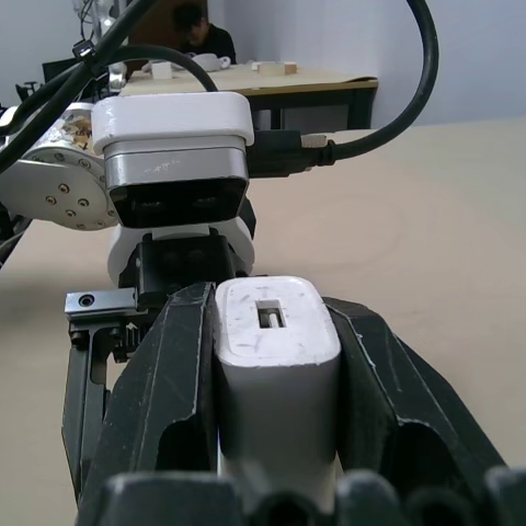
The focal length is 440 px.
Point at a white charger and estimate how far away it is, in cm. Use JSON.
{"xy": [278, 347], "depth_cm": 7.4}
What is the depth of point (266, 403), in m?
0.07
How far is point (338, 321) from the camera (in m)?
0.08
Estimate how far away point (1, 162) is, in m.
0.15
